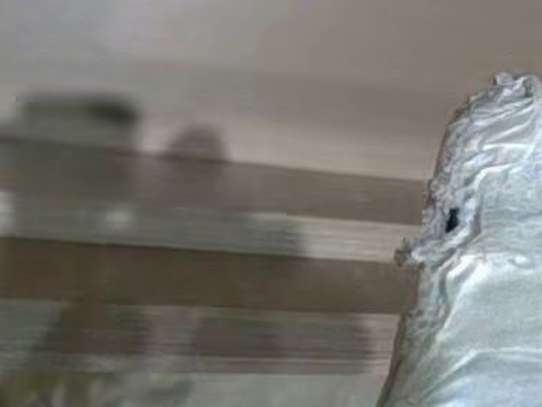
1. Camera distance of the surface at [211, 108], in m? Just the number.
0.495
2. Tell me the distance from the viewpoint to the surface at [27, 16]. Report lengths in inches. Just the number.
18.1
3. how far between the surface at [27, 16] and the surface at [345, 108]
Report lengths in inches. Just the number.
6.5
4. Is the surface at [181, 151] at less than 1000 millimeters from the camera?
yes
